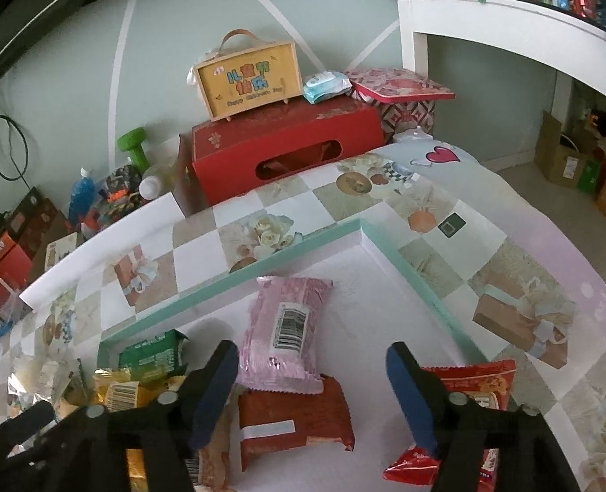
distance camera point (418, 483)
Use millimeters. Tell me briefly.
Looking through the camera, point (418, 483) is about 90 millimeters away.

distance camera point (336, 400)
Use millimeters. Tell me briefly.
Looking through the camera, point (336, 400) is about 140 millimeters away.

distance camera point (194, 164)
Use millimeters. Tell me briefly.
Looking through the camera, point (194, 164) is about 387 millimeters away.

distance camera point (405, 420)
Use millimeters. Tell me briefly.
Looking through the camera, point (405, 420) is about 141 millimeters away.

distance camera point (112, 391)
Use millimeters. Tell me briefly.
Looking through the camera, point (112, 391) is about 134 millimeters away.

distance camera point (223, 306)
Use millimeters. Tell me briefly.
Looking through the camera, point (223, 306) is about 236 millimeters away.

